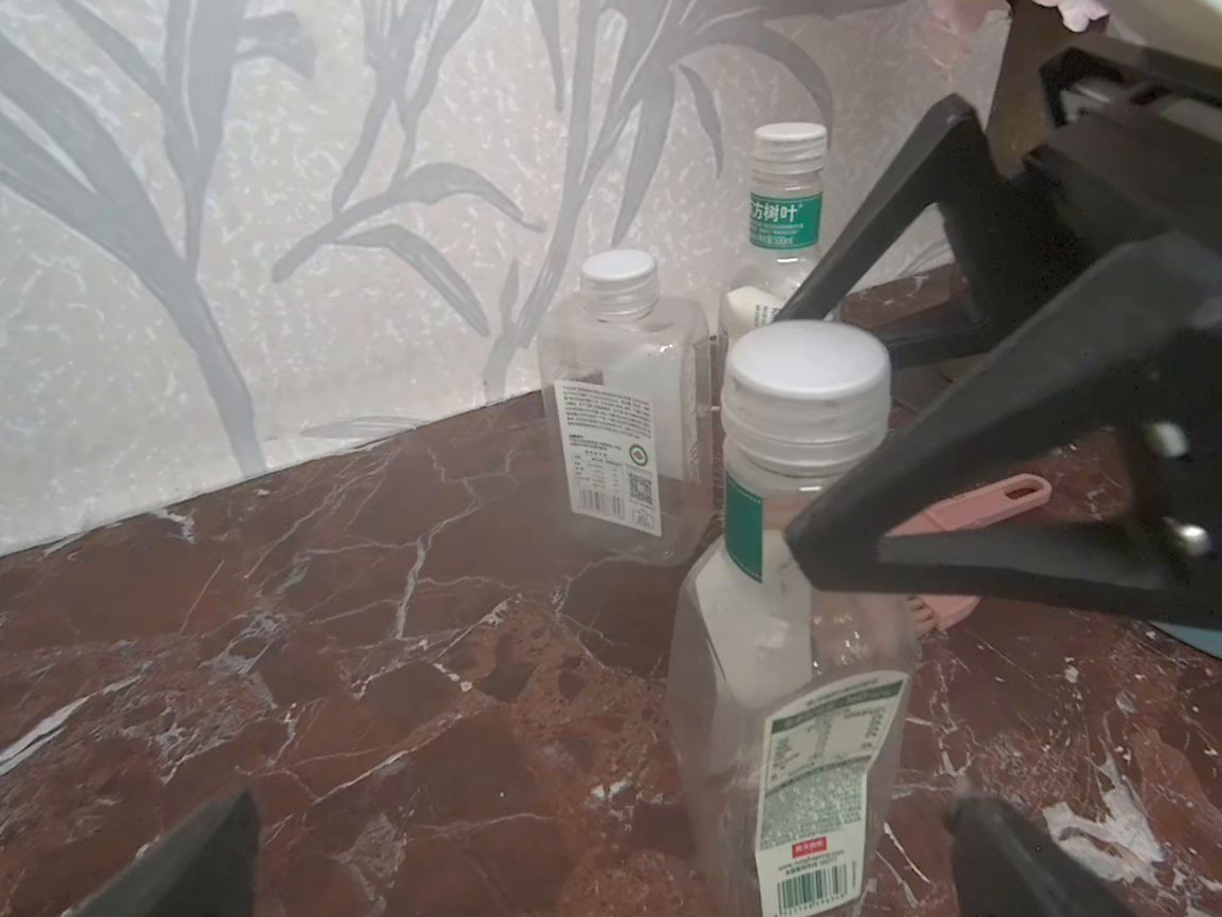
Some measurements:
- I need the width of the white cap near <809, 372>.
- 3.9 centimetres
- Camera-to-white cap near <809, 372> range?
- 16.8 centimetres
